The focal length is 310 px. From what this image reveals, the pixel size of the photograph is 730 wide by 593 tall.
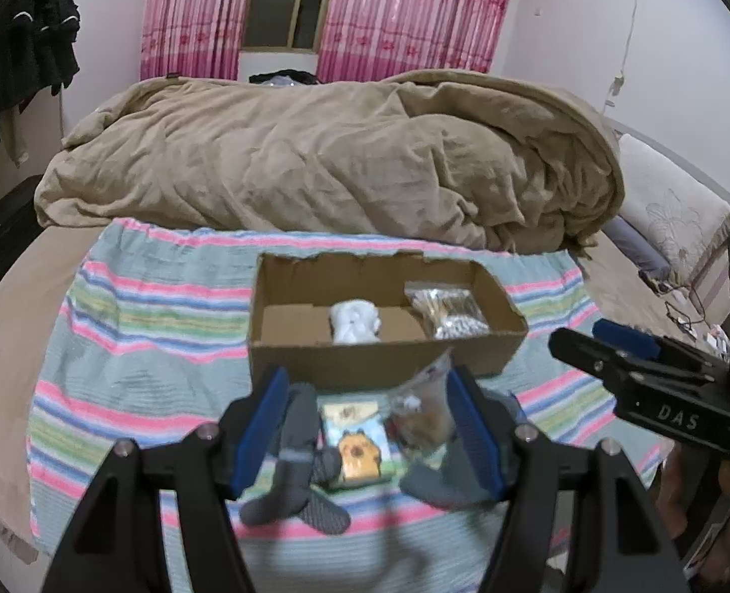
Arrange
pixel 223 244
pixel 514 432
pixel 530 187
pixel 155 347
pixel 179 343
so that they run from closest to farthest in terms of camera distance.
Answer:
1. pixel 514 432
2. pixel 155 347
3. pixel 179 343
4. pixel 223 244
5. pixel 530 187

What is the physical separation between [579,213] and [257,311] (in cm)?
68.2

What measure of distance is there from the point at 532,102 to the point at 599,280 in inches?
20.26

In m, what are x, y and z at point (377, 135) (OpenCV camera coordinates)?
(0.019, -0.247, 0.428)

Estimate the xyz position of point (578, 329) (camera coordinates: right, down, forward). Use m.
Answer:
(0.352, 0.055, 0.418)

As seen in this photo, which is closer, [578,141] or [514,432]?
[514,432]

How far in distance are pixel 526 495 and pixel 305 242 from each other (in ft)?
1.253

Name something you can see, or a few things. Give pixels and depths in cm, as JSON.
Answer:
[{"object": "rolled white sock", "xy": [355, 320], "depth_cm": 28.4}, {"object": "tan blanket", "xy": [326, 161], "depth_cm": 42.1}, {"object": "cartoon animal", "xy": [354, 442], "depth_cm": 20.3}, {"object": "cloth", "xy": [131, 322], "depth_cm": 27.9}, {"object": "cardboard box", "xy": [382, 359], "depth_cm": 23.7}]

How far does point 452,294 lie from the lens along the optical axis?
339 millimetres

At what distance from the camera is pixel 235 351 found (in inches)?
11.35

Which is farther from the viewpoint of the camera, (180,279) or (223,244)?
(223,244)

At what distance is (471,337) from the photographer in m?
0.241

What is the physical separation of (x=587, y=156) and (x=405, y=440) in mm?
544

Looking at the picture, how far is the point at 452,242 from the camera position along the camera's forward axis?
476mm

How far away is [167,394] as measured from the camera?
21.6 centimetres

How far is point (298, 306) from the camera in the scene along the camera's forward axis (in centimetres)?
33.1

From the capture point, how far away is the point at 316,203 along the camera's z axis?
16.74 inches

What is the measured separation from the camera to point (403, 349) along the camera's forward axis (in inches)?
9.15
